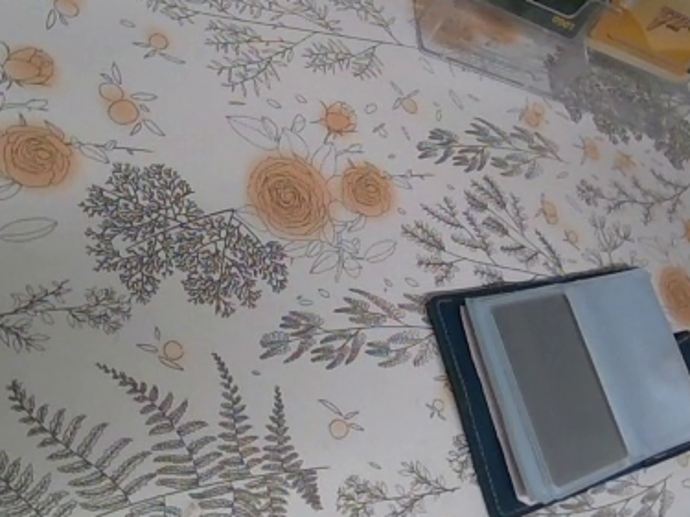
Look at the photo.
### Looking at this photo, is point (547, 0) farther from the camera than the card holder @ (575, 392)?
yep

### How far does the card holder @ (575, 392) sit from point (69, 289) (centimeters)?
Around 23.2 cm, point to point.

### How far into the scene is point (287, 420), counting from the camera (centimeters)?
27.8 cm or so.

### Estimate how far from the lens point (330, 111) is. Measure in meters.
Approximately 0.351 m.

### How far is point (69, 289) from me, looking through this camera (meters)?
0.256 m or so.

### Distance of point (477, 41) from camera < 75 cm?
yep

